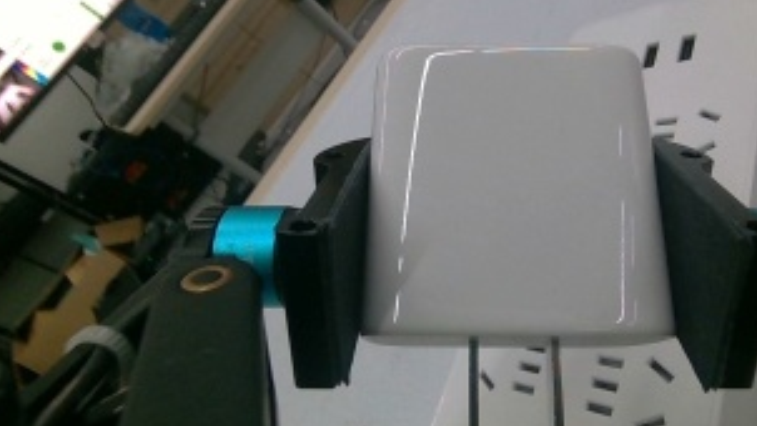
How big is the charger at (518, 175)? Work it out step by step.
Physical size: about 4.4 cm
Opposite edges: (518, 48), (518, 339)
Size in the image = 339 - 48 = 291 px
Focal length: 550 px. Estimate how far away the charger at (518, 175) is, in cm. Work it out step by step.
Depth = focal length * physical size / size in the image = 550 * 4.4 / 291 = 8.3 cm
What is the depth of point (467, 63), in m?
0.086
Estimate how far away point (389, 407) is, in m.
0.231
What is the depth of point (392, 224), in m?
0.077
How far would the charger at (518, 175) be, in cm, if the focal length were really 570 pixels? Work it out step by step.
Depth = focal length * physical size / size in the image = 570 * 4.4 / 291 = 8.6 cm
